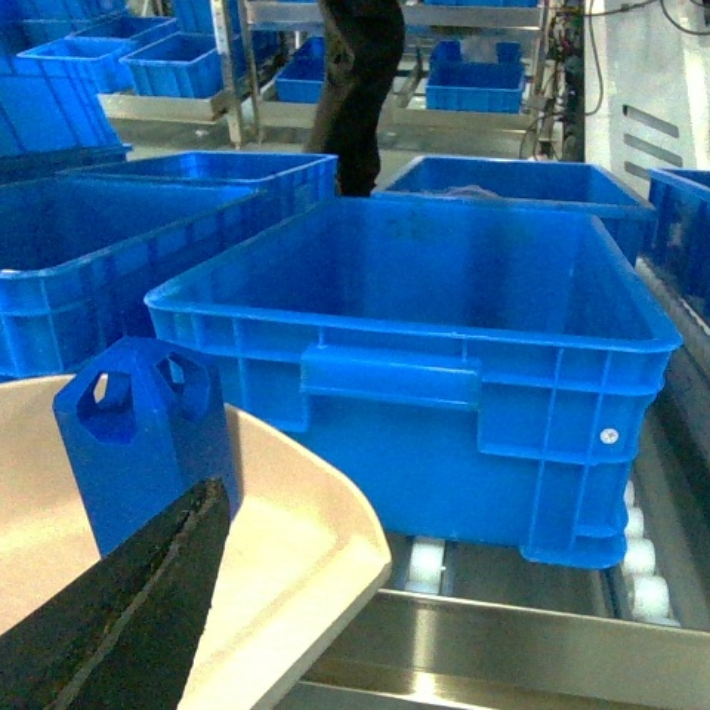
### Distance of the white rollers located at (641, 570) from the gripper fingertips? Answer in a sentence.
The gap from the gripper tips to the white rollers located at (641, 570) is around 0.353 meters.

